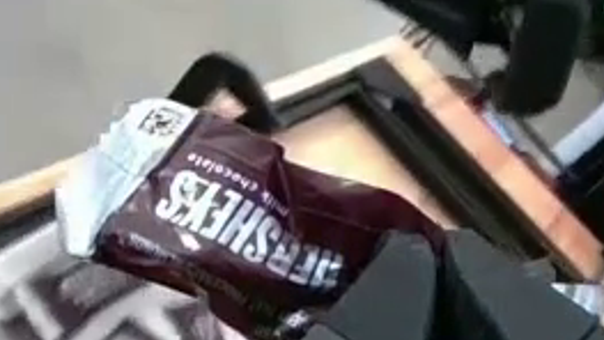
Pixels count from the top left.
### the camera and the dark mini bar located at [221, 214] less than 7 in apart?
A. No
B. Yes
B.

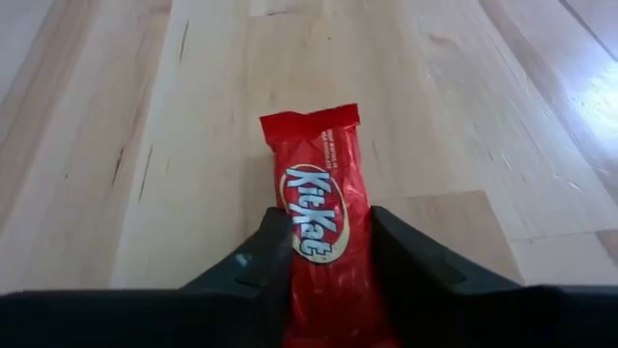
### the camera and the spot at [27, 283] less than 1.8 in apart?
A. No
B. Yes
A.

